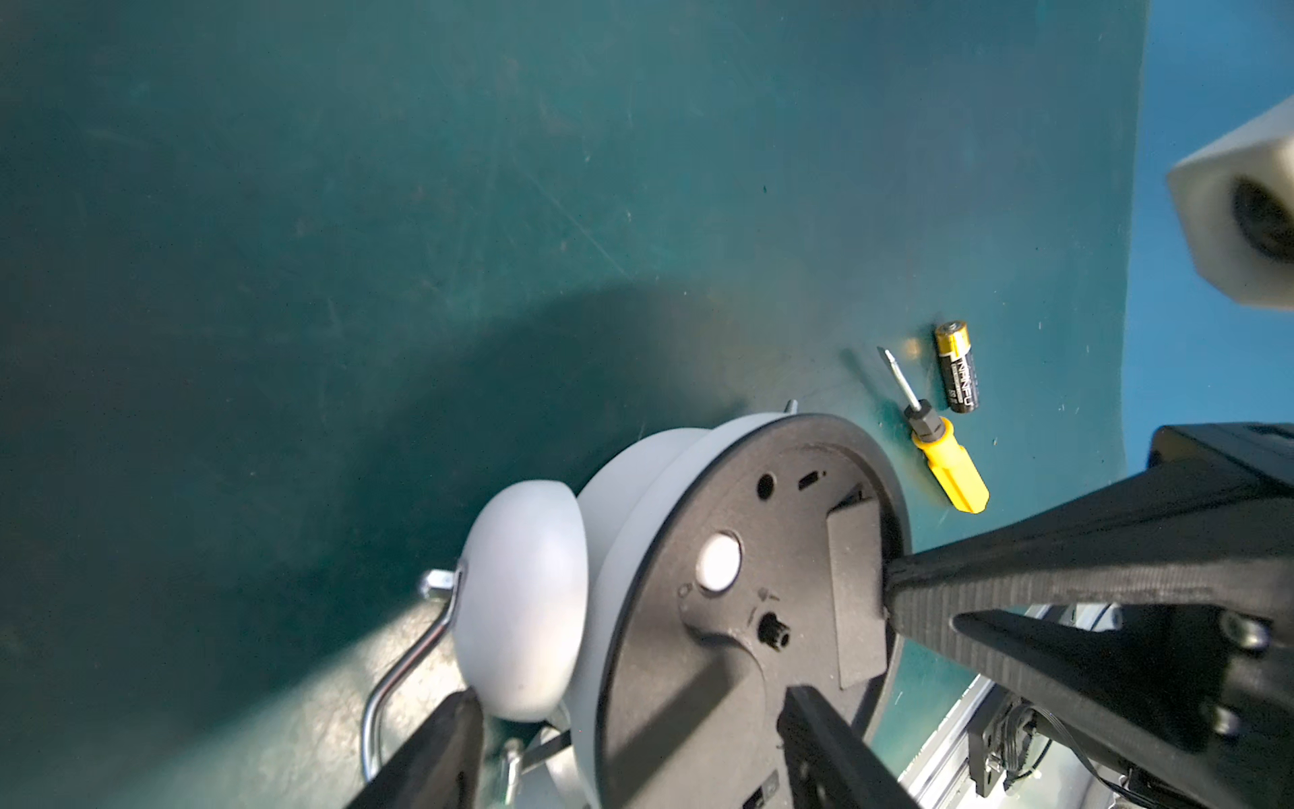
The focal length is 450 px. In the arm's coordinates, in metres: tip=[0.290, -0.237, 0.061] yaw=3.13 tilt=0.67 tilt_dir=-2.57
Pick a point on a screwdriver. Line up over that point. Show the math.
Screwdriver: pixel (949, 476)
Where the gripper would land: (639, 690)
Gap right in the image ≈ 0.226 m
Gap up in the image ≈ 0.011 m
Image right, in the arm's axes = (cos(yaw), sin(yaw)) = (cos(3.13), sin(3.13)) = (-1.000, 0.012)
Image up, in the arm's axes = (-sin(yaw), cos(yaw)) = (-0.012, -1.000)
Move = gap right * image right + gap up * image up = 0.226 * (-1.000, 0.012) + 0.011 * (-0.012, -1.000) = (-0.226, -0.008) m
Goal = tip + move = (0.290, -0.237) + (-0.226, -0.008) = (0.064, -0.245) m
Length of the move = sqrt((-0.226)^2 + (-0.008)^2) = 0.226 m
Already lined up (within 0.02 m)? 0.226 >= 0.02, so no
